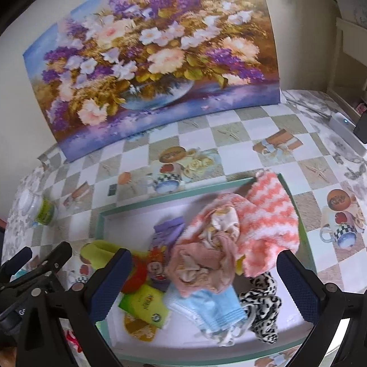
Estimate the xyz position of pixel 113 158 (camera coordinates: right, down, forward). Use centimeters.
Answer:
(-16.3, -6.0, 37.8)

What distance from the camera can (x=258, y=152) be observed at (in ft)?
0.928

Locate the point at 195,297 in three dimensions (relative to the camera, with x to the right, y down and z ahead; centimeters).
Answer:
(1.0, 11.4, 14.9)

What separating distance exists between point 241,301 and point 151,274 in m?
0.114

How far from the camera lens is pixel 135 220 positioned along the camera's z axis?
27.1 cm

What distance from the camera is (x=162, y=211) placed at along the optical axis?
267 millimetres

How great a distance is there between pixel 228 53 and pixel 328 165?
0.299m

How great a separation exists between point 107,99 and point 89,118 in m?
0.071

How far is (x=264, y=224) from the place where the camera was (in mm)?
144

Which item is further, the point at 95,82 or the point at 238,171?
the point at 95,82

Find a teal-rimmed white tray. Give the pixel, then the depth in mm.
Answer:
(102, 225), 265 mm

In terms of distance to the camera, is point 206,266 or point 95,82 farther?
point 95,82

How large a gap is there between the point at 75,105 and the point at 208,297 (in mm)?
466

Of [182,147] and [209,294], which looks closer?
[209,294]

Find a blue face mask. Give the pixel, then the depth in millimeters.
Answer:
(216, 307), 139 millimeters

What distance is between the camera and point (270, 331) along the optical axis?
0.361ft

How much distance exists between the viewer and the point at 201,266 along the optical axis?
0.157 m

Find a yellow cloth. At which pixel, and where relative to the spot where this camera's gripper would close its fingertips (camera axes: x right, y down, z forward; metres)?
(98, 251), offset (-0.140, 0.044, 0.088)

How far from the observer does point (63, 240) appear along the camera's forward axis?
11.79 inches

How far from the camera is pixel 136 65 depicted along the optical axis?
296mm

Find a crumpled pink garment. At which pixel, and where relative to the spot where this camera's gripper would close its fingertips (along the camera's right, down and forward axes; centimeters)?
(202, 265), offset (0.2, 3.3, 3.2)
